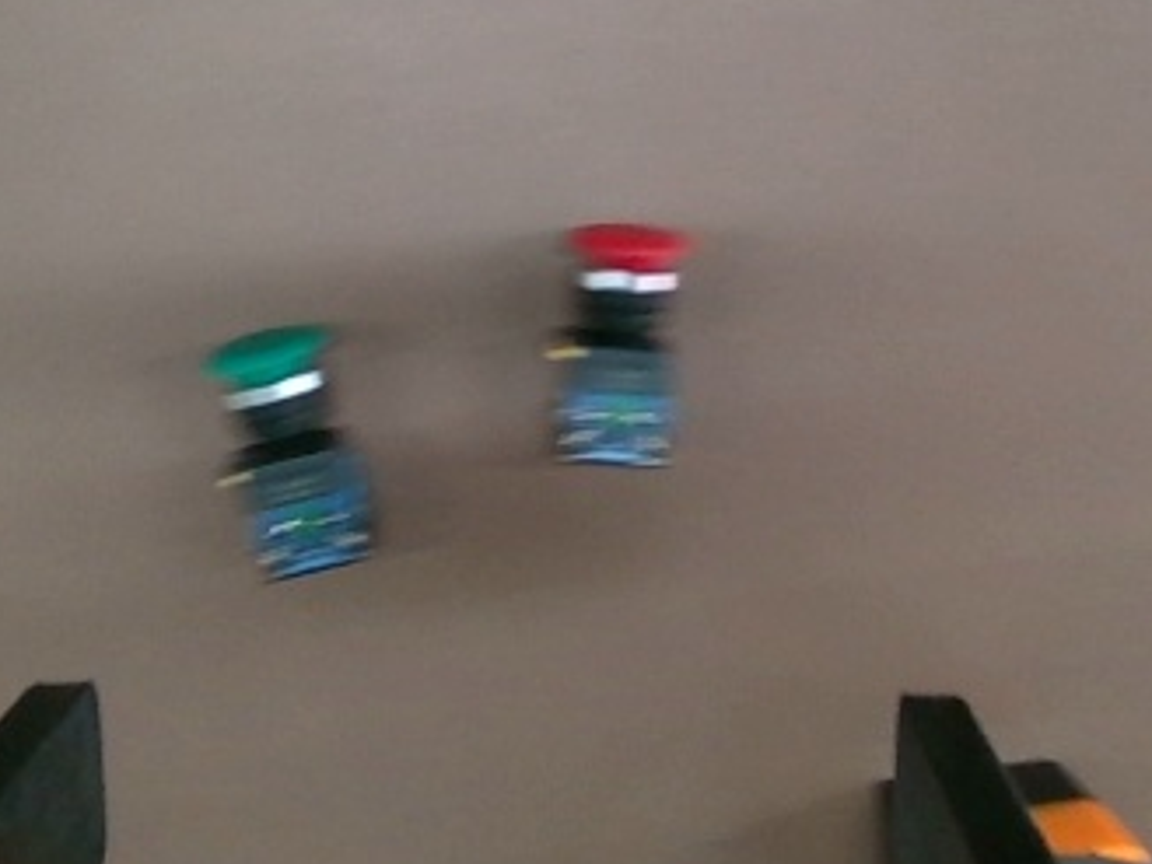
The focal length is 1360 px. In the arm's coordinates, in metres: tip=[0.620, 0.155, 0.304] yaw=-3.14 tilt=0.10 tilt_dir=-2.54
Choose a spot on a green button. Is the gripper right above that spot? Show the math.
Green button: pixel (288, 449)
Where the gripper would land: (487, 357)
Error right in the image ≈ -0.066 m
Error up in the image ≈ -0.025 m
Image right, in the arm's axes = (cos(yaw), sin(yaw)) = (cos(-3.14), sin(-3.14)) = (-1.000, -0.002)
Image up, in the arm's axes = (-sin(yaw), cos(yaw)) = (0.002, -1.000)
Move = error right × image right + error up × image up = -0.066 × (-1.000, -0.002) + (-0.025) × (0.002, -1.000) = (0.066, 0.025) m
Goal = tip + move = (0.620, 0.155) + (0.066, 0.025) = (0.686, 0.180) m
Length of the move = √(0.066² + 0.025²) = 0.071 m
Lined up (within 0.02 m)? 0.071 ≥ 0.02, so no
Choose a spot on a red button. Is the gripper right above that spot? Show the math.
Red button: pixel (618, 348)
Where the gripper would land: (487, 357)
Error right in the image ≈ 0.042 m
Error up in the image ≈ 0.006 m
Image right, in the arm's axes = (cos(yaw), sin(yaw)) = (cos(-3.14), sin(-3.14)) = (-1.000, -0.002)
Image up, in the arm's axes = (-sin(yaw), cos(yaw)) = (0.002, -1.000)
Move = error right × image right + error up × image up = 0.042 × (-1.000, -0.002) + 0.006 × (0.002, -1.000) = (-0.042, -0.006) m
Goal = tip + move = (0.620, 0.155) + (-0.042, -0.006) = (0.578, 0.149) m
Length of the move = √((-0.042)² + (-0.006)²) = 0.042 m
Lined up (within 0.02 m)? 0.042 ≥ 0.02, so no
